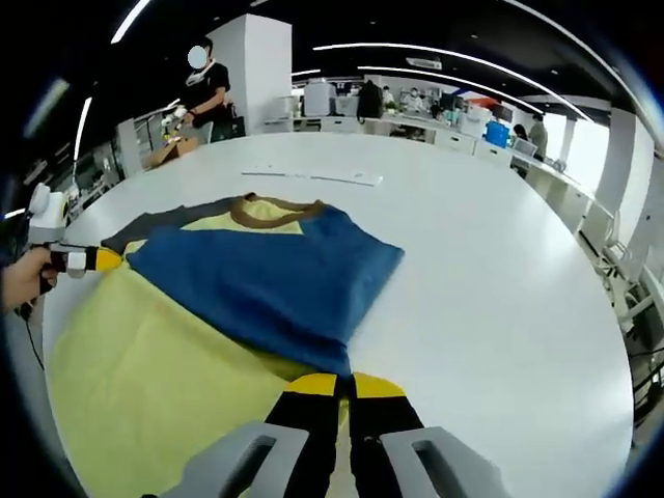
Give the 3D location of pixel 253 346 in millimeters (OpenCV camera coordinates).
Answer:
(-58, 50, 131)

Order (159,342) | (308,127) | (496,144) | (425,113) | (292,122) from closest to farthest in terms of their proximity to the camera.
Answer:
(159,342) → (496,144) → (292,122) → (308,127) → (425,113)

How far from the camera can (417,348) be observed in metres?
0.133

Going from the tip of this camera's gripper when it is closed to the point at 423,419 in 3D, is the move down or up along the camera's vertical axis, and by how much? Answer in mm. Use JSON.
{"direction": "down", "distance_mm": 30}

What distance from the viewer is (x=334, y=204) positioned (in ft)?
0.922

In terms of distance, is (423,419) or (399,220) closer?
(423,419)

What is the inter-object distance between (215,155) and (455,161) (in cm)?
84.6

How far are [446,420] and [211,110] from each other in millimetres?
1705

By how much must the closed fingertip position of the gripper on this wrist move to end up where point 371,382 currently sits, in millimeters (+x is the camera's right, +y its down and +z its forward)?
(3, -3, -36)

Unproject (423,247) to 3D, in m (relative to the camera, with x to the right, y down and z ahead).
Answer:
(0.084, -0.023, 0.214)

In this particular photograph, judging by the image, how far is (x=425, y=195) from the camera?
12.45 inches

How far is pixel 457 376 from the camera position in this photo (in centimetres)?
11.5

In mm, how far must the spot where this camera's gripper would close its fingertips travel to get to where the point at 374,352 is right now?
11

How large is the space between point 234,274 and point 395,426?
16.7cm

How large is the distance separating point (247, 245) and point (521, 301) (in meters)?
0.275

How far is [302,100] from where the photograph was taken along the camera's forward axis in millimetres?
1788

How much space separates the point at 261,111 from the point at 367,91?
1.346 metres

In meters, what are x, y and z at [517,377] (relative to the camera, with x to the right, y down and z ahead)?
(0.126, 0.077, 0.106)

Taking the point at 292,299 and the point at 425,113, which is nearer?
the point at 292,299

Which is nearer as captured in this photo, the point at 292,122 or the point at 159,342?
the point at 159,342

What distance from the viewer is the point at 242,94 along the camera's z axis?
1744mm

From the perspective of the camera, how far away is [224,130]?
47.14 inches

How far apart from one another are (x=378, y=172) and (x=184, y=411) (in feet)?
1.446

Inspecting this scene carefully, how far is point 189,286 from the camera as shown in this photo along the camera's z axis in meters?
0.163

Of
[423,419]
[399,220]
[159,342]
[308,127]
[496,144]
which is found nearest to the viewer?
[423,419]

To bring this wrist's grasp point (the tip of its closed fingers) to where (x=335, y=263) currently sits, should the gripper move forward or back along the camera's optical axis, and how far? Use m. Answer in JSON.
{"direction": "forward", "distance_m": 0.053}

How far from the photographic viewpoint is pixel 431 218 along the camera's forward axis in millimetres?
261
